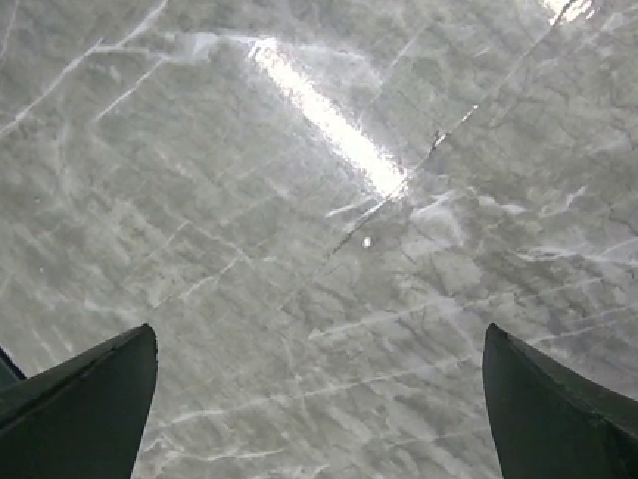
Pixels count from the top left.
what depth is the surface at (444,417) at
Answer in inches.
=> I'd estimate 10.5 inches.
Work out how far the surface at (142,473) is from the surface at (444,417). Answer in inches.
=> Roughly 8.3 inches in a straight line.
Is the camera more than 7.2 inches away from the surface at (142,473)? True or false?
=> True
How far away does the surface at (248,80) sit from the point where this was shot (inches)?
=> Somewhere near 10.7 inches.
What's the z-distance of the surface at (460,438) from the camera (inches)?
=> About 10.5 inches.
Which of these two is further from the camera: the surface at (323,441), the surface at (460,323)?
=> The surface at (323,441) is farther.
Kindly provide the distance between the surface at (460,438) and the surface at (323,441). Answer in inches.
=> It comes to 2.9 inches.
depth from camera for the surface at (354,289)
Answer in inches.
=> Maybe 10.7 inches.
